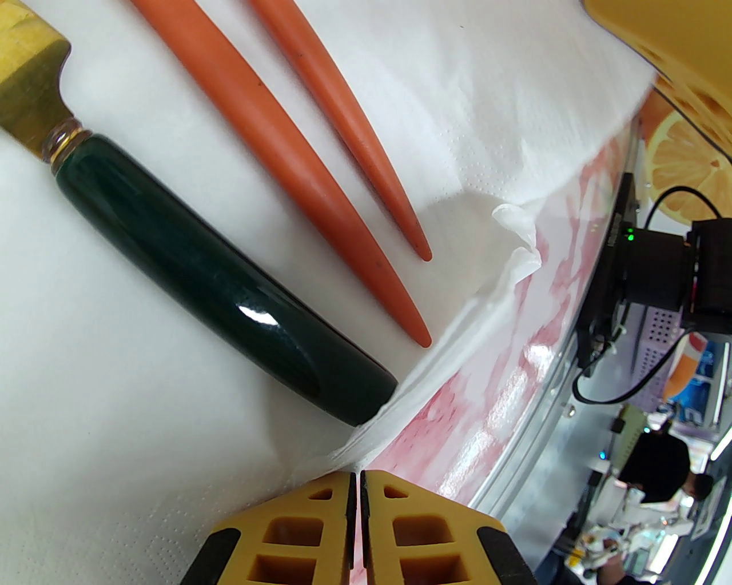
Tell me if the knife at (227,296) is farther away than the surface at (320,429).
no

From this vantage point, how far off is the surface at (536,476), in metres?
0.229 metres

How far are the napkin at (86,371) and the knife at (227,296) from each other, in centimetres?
2.7 centimetres

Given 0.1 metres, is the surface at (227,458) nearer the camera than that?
yes

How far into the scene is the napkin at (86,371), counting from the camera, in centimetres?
4.7 centimetres

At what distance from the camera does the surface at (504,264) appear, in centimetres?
11.9 centimetres

